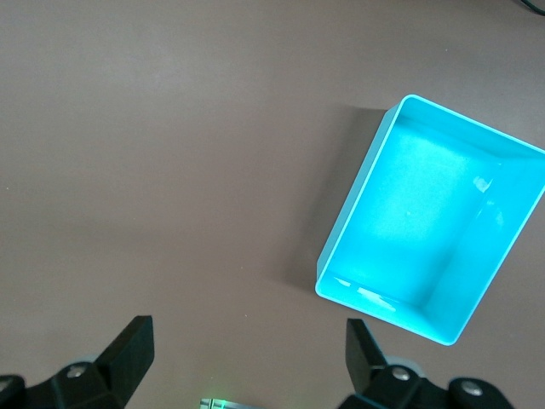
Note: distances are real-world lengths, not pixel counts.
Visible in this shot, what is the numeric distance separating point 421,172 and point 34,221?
706mm

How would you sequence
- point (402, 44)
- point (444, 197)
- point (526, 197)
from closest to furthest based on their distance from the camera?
1. point (526, 197)
2. point (402, 44)
3. point (444, 197)

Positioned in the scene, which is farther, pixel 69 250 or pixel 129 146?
pixel 69 250

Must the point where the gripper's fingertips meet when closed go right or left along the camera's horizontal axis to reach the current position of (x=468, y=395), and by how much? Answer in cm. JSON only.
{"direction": "right", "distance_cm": 6.6}

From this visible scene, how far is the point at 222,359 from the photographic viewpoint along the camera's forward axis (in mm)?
645

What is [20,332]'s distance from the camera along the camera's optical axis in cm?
65.0

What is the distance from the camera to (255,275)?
0.611 metres

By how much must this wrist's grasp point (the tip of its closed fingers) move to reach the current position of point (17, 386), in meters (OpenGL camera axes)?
(-0.068, 0.005, 0.064)

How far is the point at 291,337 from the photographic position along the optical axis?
2.072 ft

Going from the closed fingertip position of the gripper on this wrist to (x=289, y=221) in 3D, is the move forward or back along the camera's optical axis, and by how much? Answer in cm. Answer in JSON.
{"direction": "forward", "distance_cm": 42.6}

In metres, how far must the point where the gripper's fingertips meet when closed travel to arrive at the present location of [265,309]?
0.479

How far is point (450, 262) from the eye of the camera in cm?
58.9

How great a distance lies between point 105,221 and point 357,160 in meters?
0.467

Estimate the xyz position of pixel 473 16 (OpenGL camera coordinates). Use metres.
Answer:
(0.316, 0.300, -0.517)

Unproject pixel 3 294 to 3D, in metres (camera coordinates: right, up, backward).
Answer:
(-0.527, -0.172, -0.636)

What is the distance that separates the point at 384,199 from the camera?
57.7 cm

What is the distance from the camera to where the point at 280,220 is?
1.934 feet

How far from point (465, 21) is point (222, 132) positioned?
42.9cm

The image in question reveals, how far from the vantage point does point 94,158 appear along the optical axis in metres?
0.581

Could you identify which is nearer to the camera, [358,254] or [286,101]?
[286,101]

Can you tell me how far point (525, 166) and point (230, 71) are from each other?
49.2cm

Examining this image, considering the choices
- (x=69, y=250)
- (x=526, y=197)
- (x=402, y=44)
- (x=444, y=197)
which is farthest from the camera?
(x=69, y=250)

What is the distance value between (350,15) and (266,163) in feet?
0.892

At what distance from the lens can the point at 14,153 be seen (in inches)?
22.99

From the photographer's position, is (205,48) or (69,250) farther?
(69,250)

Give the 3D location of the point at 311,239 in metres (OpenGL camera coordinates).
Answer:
(0.066, -0.060, -0.594)

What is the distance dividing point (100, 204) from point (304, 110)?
40.2cm
